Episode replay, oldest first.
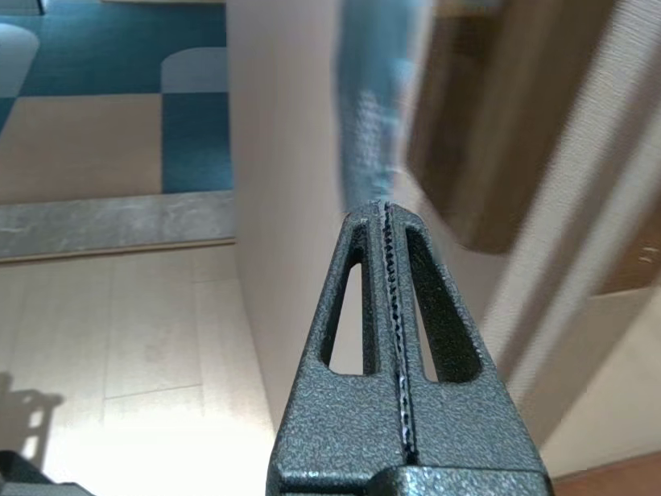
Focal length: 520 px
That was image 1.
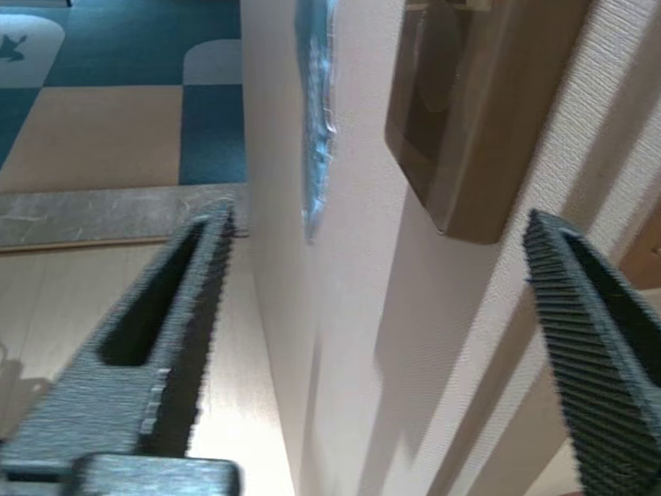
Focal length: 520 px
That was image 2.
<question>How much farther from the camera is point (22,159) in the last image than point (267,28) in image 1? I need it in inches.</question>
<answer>39.1 inches</answer>
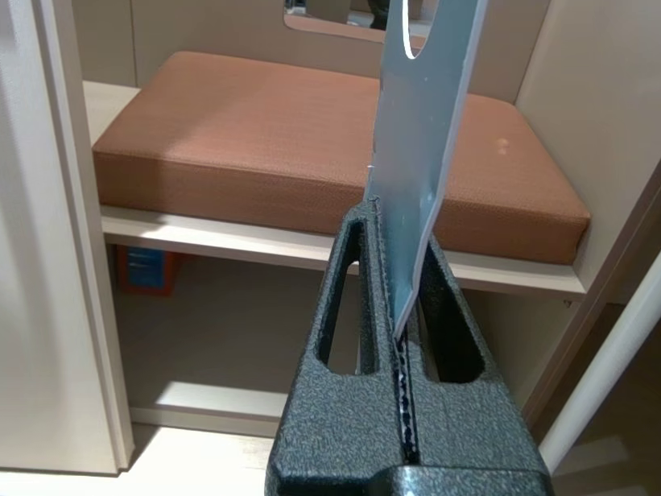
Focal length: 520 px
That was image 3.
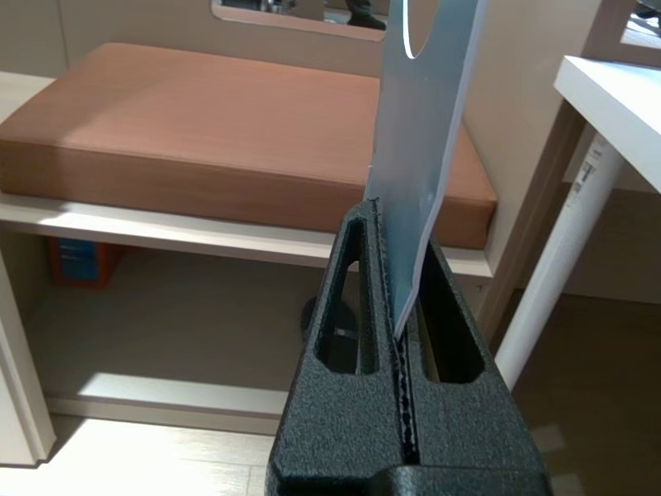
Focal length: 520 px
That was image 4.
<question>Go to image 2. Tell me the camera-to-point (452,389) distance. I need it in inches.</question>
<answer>9.0 inches</answer>
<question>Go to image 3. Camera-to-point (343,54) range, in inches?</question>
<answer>40.9 inches</answer>
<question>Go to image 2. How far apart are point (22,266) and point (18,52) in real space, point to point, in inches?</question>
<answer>52.7 inches</answer>
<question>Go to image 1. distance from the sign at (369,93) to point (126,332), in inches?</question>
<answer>46.0 inches</answer>
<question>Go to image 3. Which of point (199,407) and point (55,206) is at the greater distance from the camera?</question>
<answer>Point (199,407)</answer>
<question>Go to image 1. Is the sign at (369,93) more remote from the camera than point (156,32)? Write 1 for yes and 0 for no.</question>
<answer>0</answer>
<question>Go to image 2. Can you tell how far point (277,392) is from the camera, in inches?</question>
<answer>40.9 inches</answer>
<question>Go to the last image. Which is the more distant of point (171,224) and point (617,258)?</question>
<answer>Point (617,258)</answer>
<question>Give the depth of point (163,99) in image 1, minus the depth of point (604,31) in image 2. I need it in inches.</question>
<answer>74.7 inches</answer>
